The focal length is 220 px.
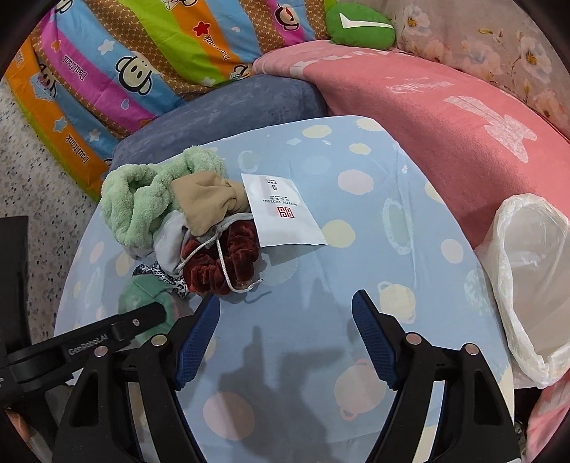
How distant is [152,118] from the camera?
0.68 meters

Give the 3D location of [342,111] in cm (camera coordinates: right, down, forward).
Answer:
(15.5, -35.5, 52.6)

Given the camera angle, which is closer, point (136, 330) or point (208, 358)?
point (136, 330)

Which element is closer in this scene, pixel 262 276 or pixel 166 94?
pixel 262 276

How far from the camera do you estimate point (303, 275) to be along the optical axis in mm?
201

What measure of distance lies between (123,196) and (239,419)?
0.758 feet

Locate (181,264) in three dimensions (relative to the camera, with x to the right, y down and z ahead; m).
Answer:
(-0.100, 0.023, 0.193)

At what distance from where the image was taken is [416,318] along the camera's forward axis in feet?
0.51

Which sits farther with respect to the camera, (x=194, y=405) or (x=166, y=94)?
(x=166, y=94)

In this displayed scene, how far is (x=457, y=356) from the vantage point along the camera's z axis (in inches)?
2.43

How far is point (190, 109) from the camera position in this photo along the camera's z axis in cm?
64.8

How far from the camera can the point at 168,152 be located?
0.48m

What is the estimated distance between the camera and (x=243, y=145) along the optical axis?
36.2 centimetres

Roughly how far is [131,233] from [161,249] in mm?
37

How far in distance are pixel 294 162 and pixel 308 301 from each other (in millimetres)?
199

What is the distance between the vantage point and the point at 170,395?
47 mm

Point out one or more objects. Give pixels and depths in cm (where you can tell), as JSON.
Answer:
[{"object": "open white plastic bag", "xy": [530, 278]}, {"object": "white paper packet", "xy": [285, 213], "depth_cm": 21.8}, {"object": "striped cartoon quilt", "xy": [124, 64]}, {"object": "blue-grey cushion", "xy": [232, 106], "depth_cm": 55.5}, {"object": "green plush toy", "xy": [360, 28]}, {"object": "pink blanket", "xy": [445, 118], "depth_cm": 27.1}]

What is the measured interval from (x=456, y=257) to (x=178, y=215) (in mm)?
300
